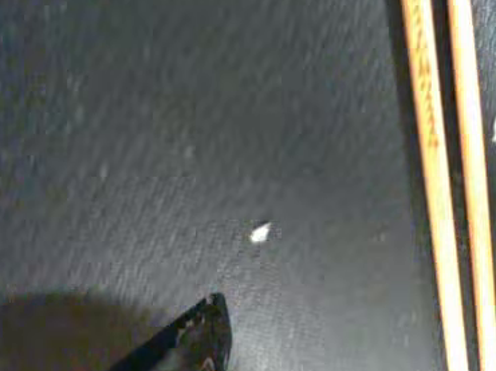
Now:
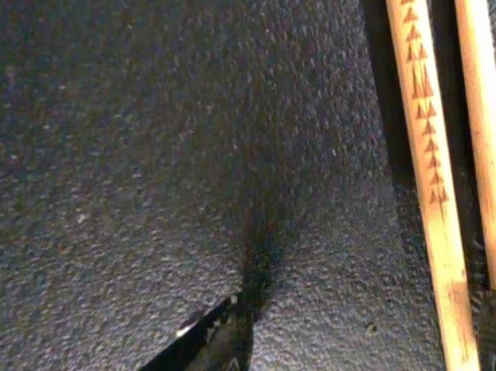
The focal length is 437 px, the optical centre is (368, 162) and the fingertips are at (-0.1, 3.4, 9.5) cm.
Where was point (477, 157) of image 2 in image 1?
[461, 121]
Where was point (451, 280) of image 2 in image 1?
[440, 203]
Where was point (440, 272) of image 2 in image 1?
[432, 197]
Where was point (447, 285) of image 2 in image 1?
[437, 207]
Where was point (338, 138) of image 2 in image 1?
[367, 99]
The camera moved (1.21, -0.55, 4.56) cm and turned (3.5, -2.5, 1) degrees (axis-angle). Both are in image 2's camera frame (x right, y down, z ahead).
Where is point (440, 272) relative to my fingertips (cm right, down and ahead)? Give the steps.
Same point in image 1: (432, 197)
Lens distortion: small
Without the rotation = (432, 197) rotated by (-3.5, 2.5, -1) degrees = (453, 223)
Shift in y = 223 - 272 = -49 px
Pixels from centre = 223 - 162 = 61 px
Depth = (focal length * move down - pixels from centre * move ahead) / shift = (437 * (-0.55) - 61 * 4.56) / (-49) = (-240.35 - 278.16) / (-49) = -518.51 / (-49) = 10.6 cm
Right of the camera = (x - centre x) * depth / focal length = (440 - 368) * 10.6 / 437 = 1.7 cm
Down from the camera = (y - centre y) * depth / focal length = (272 - 162) * 10.6 / 437 = 2.7 cm
Offset = (right, down, depth) - fingertips = (1.7, 2.7, 10.6) - (-0.1, 3.4, 9.5) = (1.8, -0.7, 1.1) cm
Between the fingers? maybe
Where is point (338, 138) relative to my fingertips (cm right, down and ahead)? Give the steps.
Same point in image 1: (367, 99)
Lens distortion: small
Without the rotation = (367, 99) rotated by (-3.5, 2.5, -1) degrees = (385, 126)
Shift in x = 385 - 338 = 47 px
Pixels from centre = 385 - 368 = 17 px
Depth = (focal length * move right - pixels from centre * move ahead) / shift = (437 * 1.21 - 17 * 4.56) / 47 = (528.77 - 77.52) / 47 = 451.25 / 47 = 9.6 cm
Right of the camera = (x - centre x) * depth / focal length = (338 - 368) * 9.6 / 437 = -0.7 cm
Down from the camera = (y - centre y) * depth / focal length = (138 - 162) * 9.6 / 437 = -0.5 cm
Offset = (right, down, depth) - fingertips = (-0.7, -0.5, 9.6) - (-0.1, 3.4, 9.5) = (-0.6, -3.9, 0.1) cm
Between the fingers? no
